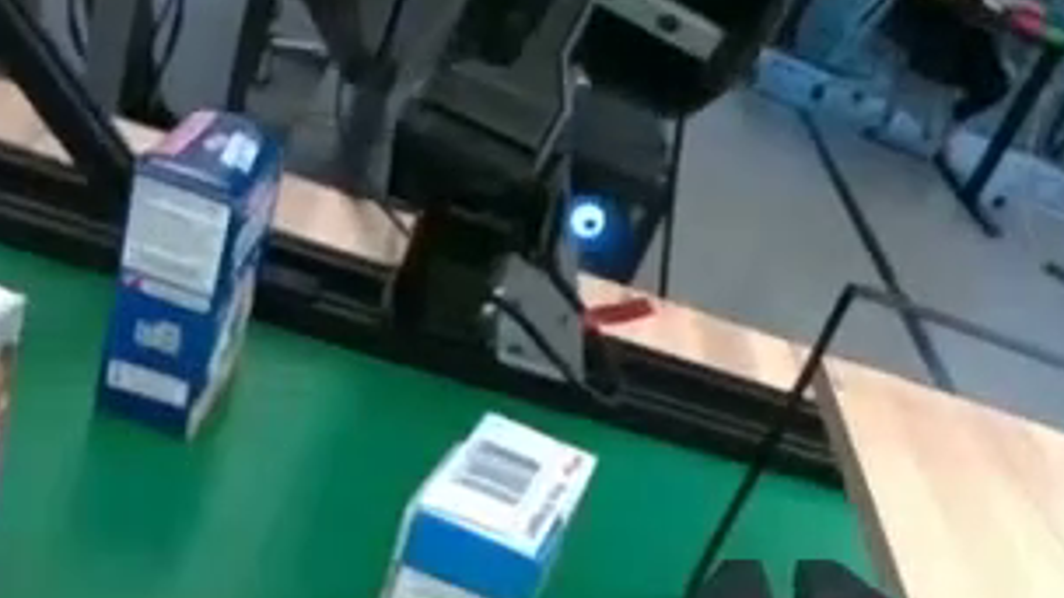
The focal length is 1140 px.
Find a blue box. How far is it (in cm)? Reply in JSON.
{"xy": [201, 201], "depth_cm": 44.3}
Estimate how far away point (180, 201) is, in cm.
44.2
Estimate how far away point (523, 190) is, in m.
0.56
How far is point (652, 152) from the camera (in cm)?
213.3
